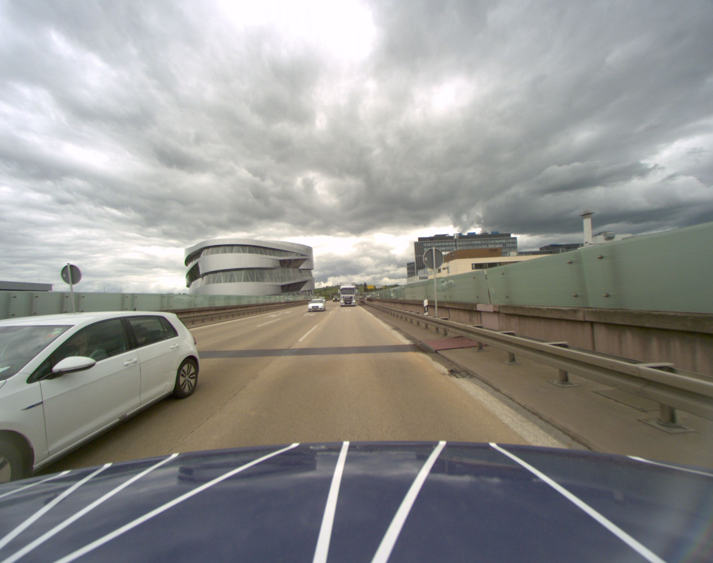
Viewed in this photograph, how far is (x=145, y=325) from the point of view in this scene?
155 inches

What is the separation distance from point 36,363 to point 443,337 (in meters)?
9.05

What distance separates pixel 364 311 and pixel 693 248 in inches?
935

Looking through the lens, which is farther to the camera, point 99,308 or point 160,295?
point 160,295

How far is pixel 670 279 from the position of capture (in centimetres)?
365

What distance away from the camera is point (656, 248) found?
378 cm

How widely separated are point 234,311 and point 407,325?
659 inches

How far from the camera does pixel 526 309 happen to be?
6611 millimetres

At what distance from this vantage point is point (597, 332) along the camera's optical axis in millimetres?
4654

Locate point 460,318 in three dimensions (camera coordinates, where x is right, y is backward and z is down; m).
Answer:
(3.73, -10.41, 1.36)

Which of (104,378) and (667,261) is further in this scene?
(667,261)

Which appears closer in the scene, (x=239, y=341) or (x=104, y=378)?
(x=104, y=378)

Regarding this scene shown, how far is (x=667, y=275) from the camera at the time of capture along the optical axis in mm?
3668

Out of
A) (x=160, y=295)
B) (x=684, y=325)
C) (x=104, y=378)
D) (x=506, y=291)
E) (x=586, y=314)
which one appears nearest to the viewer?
(x=104, y=378)

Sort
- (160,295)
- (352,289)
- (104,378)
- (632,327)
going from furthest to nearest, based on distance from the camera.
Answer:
(352,289) > (160,295) > (632,327) > (104,378)

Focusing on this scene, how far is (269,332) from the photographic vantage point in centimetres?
1394

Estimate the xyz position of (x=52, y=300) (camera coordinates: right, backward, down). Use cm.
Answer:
(-1147, -1030, 72)

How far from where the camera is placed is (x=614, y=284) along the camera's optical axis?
14.5 feet

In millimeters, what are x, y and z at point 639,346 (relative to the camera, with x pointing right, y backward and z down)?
(3884, -4018, 898)

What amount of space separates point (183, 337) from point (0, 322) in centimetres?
950

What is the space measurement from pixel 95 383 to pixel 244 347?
7.24 metres

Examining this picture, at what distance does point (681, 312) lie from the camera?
141 inches

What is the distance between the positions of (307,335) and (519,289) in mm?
8463
